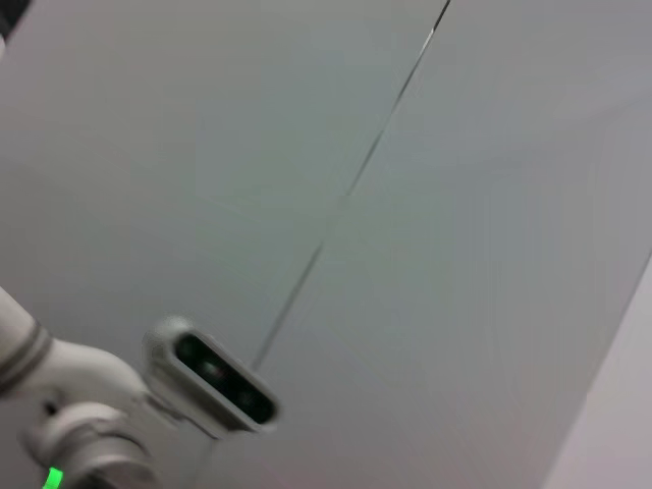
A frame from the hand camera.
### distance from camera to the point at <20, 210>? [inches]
25.6 in.

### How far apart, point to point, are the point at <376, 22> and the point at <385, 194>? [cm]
That's roughly 20.3 cm.

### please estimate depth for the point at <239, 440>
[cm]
Depth: 70.8 cm.

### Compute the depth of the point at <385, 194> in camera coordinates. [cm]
Roughly 74.7 cm.

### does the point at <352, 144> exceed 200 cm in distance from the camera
No

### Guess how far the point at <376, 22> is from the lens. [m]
I'd estimate 0.737 m.

